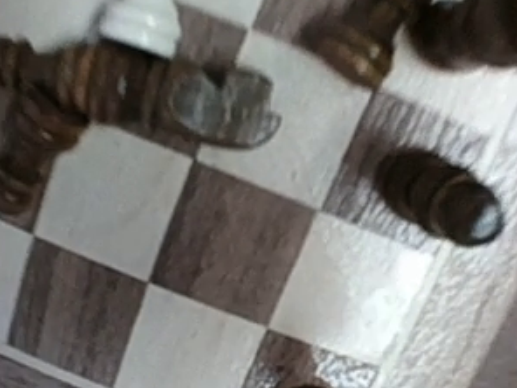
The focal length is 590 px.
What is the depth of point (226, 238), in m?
0.130
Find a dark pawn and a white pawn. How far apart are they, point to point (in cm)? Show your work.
Dark pawn: pixel (435, 193), depth ≈ 10.2 cm
White pawn: pixel (140, 18), depth ≈ 10.6 cm
Offset in the image plane ≈ 6.4 cm
Depth offset = 10.6 − 10.2 = 0.4 cm
Total distance = √(offset in the image plane² + depth offset²) = √(6.4² + 0.4²) = 6.4 cm
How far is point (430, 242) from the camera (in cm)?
13.7
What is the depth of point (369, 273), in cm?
13.6
